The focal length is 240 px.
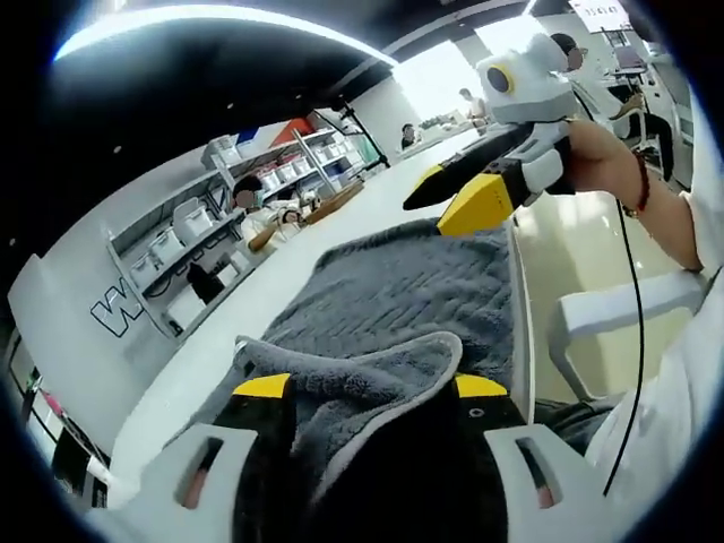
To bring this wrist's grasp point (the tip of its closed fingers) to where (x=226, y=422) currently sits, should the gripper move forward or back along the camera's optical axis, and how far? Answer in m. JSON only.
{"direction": "back", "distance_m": 0.061}

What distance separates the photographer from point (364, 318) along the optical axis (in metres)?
0.212

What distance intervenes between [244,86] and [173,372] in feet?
11.509

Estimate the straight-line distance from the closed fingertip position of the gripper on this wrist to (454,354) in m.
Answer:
0.051

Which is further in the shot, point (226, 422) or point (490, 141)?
point (490, 141)

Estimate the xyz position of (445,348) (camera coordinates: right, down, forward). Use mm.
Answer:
(45, 44, 126)

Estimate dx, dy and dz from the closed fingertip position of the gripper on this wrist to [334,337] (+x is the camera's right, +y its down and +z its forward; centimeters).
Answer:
(-2.6, 1.0, 8.8)

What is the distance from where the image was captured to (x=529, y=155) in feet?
0.382

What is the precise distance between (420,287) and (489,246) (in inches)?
3.06

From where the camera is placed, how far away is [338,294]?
27.3 cm

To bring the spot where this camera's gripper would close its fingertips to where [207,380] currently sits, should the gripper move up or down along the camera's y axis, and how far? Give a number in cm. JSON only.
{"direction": "down", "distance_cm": 11.5}

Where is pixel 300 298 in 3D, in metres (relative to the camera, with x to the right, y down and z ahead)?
(-0.091, 0.037, 0.321)

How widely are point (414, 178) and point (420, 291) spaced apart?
0.522 meters

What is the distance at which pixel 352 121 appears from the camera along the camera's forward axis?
5.719 feet

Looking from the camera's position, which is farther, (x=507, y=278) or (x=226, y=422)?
(x=507, y=278)

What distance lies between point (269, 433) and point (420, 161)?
97.5cm

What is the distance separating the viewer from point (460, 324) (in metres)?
0.149

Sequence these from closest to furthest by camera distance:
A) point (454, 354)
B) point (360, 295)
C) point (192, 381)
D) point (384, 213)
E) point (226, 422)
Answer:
point (226, 422) → point (454, 354) → point (360, 295) → point (192, 381) → point (384, 213)

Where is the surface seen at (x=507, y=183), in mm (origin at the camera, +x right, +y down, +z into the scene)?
(87, -54, 121)

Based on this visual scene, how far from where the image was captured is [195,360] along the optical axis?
373 millimetres

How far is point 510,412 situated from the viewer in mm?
67

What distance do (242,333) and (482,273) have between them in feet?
1.180

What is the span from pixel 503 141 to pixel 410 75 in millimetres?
5304

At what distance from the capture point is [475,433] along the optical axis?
0.200 feet

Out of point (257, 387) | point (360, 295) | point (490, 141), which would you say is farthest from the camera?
point (360, 295)

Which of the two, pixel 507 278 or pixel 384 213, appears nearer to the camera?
pixel 507 278

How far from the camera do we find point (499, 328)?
0.130 meters
